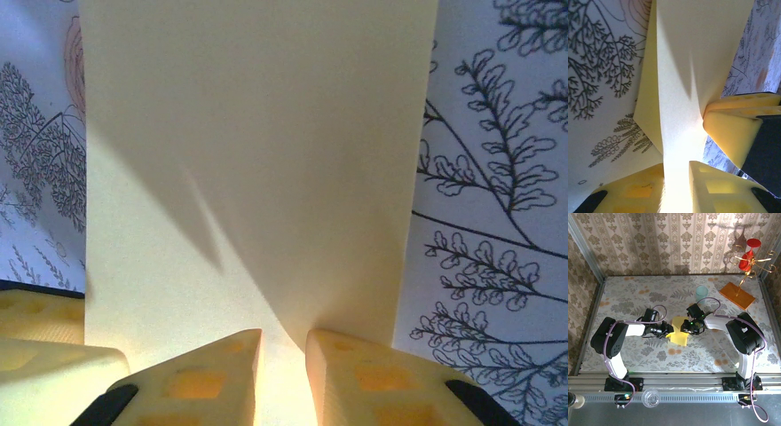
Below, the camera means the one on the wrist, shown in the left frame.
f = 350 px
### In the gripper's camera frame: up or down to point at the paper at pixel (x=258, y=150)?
Up.

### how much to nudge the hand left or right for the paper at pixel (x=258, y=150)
Left: 0.8 cm.

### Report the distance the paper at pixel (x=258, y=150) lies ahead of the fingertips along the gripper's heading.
0.9 cm.

